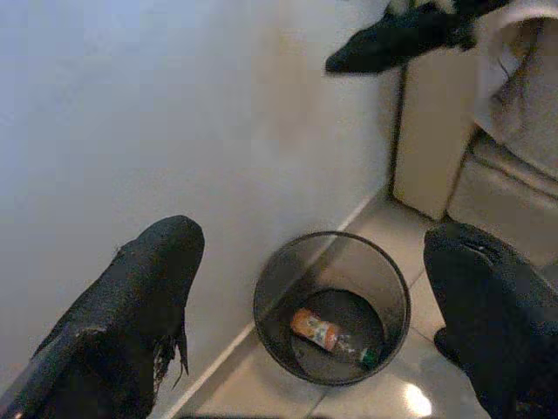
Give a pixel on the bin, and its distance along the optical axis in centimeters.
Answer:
[331,305], 81.3 centimeters

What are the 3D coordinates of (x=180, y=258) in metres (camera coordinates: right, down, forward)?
(-0.024, 0.012, 0.086)

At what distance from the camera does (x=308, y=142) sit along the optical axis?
52.6cm

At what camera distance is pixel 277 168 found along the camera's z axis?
508 mm

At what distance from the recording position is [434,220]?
0.909 meters

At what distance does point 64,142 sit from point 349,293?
679 millimetres

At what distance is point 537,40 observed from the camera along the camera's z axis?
0.474m

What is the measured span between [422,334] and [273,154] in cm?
55.4

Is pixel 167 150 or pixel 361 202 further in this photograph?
pixel 361 202

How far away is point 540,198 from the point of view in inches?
25.79

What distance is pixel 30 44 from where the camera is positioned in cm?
22.6

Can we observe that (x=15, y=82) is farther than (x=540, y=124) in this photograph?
No

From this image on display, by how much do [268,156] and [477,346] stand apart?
420mm

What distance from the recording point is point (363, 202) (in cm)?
82.8

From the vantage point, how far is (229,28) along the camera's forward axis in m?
0.330

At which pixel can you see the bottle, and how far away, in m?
(328, 333), 0.777 m

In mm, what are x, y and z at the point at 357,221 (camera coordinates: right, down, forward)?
(185, 26, 868)

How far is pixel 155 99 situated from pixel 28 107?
0.097 meters

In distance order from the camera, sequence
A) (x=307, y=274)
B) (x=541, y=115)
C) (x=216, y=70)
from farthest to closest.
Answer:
(x=307, y=274) > (x=541, y=115) > (x=216, y=70)
